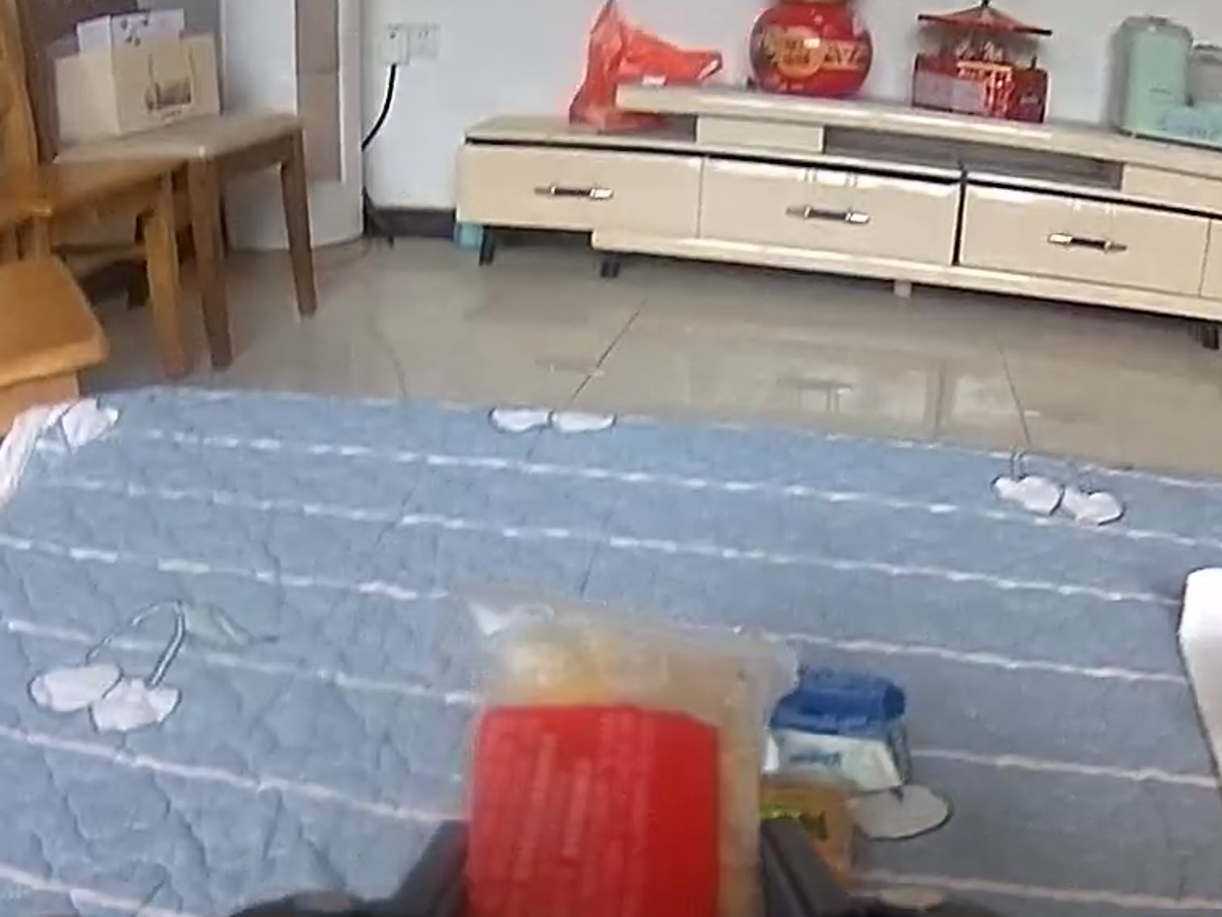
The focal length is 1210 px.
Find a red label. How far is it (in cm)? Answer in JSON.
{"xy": [592, 803], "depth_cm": 13.5}
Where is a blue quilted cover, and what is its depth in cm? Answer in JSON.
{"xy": [171, 687], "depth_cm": 44.9}
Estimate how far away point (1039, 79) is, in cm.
247.9
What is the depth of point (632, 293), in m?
2.74
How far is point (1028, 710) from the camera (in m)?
0.45
